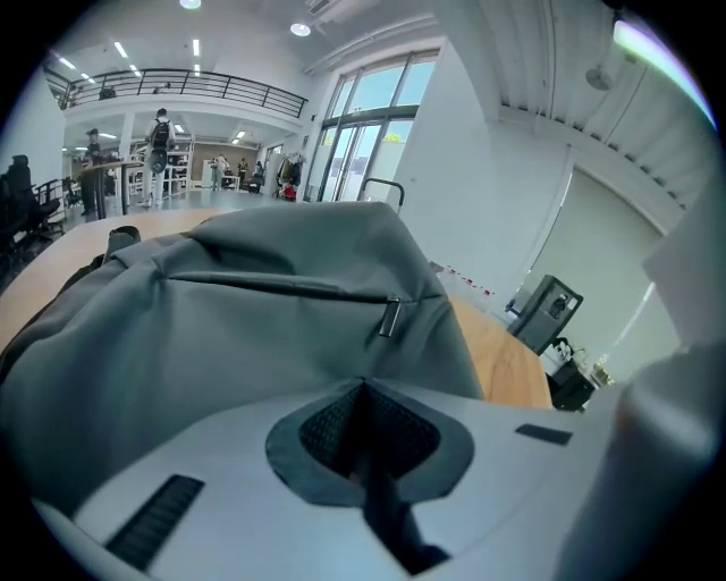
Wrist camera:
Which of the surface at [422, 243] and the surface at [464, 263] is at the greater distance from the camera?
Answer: The surface at [422, 243]
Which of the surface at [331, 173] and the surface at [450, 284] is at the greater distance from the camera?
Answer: The surface at [331, 173]
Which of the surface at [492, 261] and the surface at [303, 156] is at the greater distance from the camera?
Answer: The surface at [303, 156]
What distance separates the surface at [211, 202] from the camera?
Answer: Approx. 278 cm
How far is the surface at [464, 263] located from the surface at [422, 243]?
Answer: Approx. 69 cm
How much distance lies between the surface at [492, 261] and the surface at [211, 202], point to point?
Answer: Approx. 529 cm
